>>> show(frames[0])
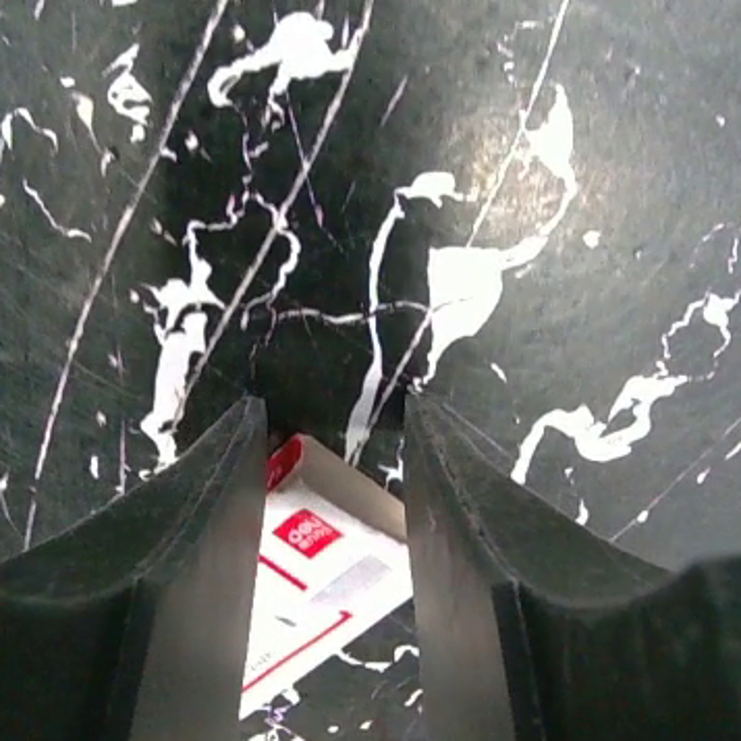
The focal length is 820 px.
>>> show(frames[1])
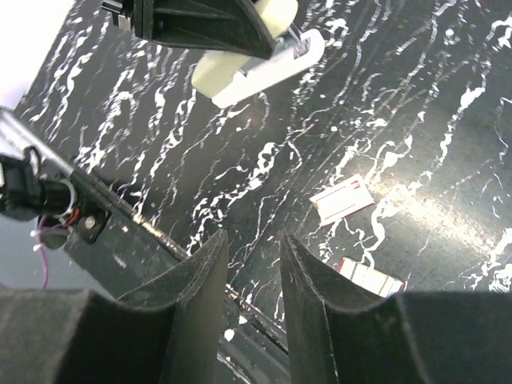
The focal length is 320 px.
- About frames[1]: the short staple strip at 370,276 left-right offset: 136 mm right
